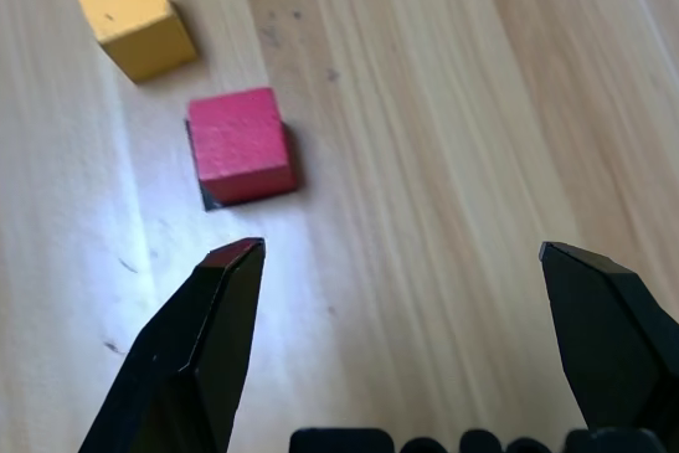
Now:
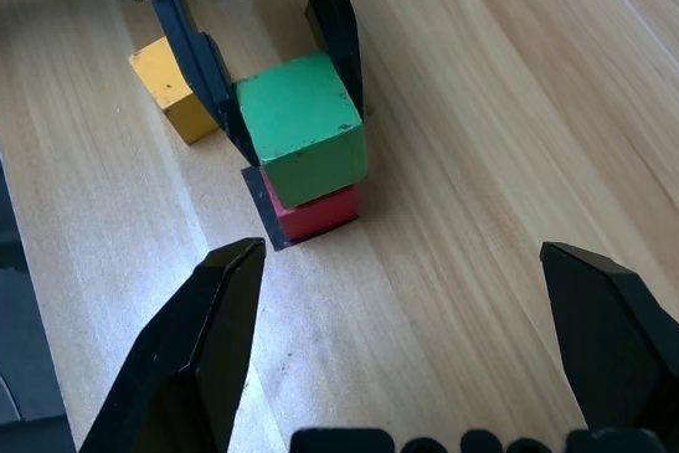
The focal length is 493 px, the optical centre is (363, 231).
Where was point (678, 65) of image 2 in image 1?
[678, 79]
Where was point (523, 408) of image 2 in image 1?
[424, 415]
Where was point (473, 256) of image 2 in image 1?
[409, 251]
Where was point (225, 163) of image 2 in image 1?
[169, 110]
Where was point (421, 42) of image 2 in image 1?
[404, 8]
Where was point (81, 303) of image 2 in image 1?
out of view
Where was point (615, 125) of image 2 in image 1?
[592, 135]
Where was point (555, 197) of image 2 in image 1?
[509, 203]
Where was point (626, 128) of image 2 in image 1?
[603, 140]
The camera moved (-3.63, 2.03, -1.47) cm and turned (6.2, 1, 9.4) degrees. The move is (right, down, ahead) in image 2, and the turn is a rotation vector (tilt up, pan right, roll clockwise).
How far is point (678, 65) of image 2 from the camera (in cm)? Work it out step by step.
Same point in image 1: (678, 79)
Lens distortion: small
Without the rotation = (678, 79) rotated by (-6.2, -1, -9.4) degrees = (633, 91)
Shift in x = 633 - 678 = -45 px
Pixels from centre = 633 - 363 = 270 px
Depth = (focal length * move right - pixels from centre * move ahead) / shift = (493 * (-3.63) - 270 * (-1.47)) / (-45) = (-1789.59 - (-396.9)) / (-45) = -1392.69 / (-45) = 30.9 cm
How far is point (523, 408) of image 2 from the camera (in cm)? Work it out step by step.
Same point in image 1: (424, 415)
Lens distortion: small
Without the rotation = (424, 415) rotated by (-6.2, -1, -9.4) degrees = (453, 465)
Shift in x = 453 - 523 = -70 px
Pixels from centre = 453 - 363 = 90 px
Depth = (focal length * move right - pixels from centre * move ahead) / shift = (493 * (-3.63) - 90 * (-1.47)) / (-70) = (-1789.59 - (-132.3)) / (-70) = -1657.29 / (-70) = 23.7 cm
